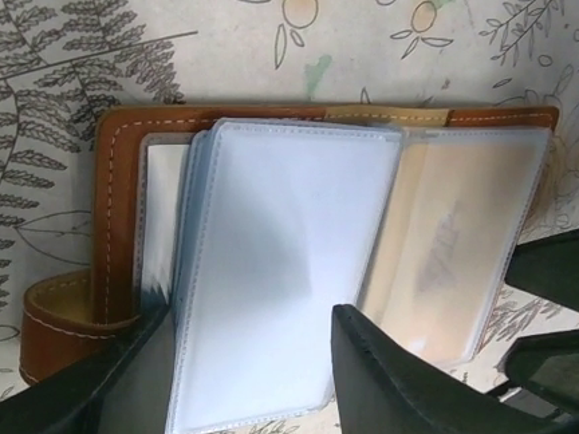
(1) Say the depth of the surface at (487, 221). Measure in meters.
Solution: Maybe 0.195 meters.
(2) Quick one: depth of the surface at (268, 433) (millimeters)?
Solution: 200 millimeters, roughly.
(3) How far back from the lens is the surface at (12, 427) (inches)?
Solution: Roughly 2.6 inches.
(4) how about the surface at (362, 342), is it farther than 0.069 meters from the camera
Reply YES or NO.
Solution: YES.
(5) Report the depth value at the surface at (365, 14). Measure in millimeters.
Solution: The depth is 147 millimeters.
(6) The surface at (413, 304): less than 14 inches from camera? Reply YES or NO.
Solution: YES.
